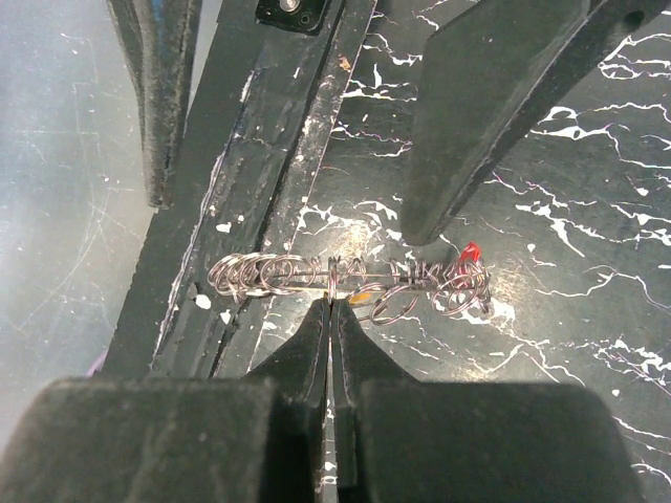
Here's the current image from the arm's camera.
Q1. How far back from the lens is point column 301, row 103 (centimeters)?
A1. 39.4

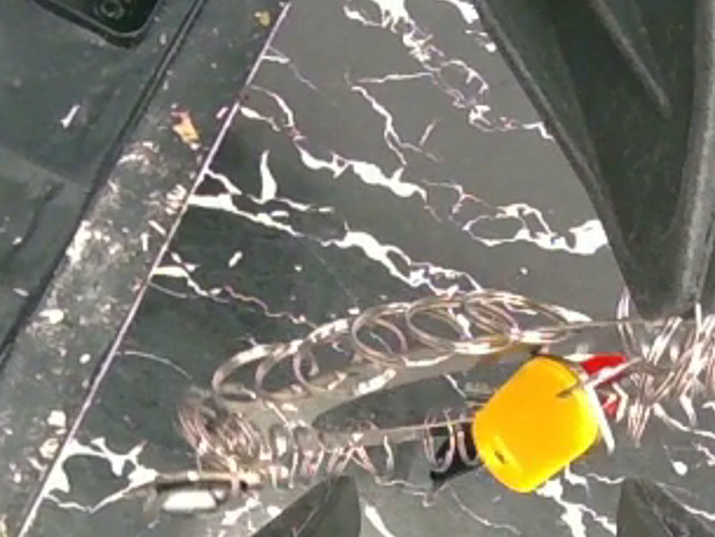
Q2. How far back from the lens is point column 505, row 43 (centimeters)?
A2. 18.1

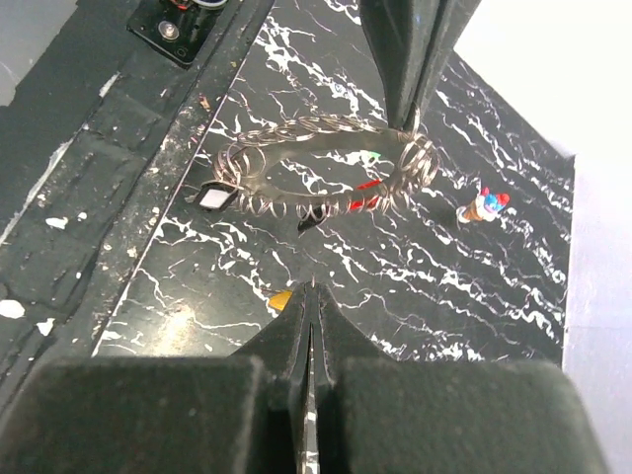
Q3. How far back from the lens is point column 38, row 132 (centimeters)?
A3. 32.9

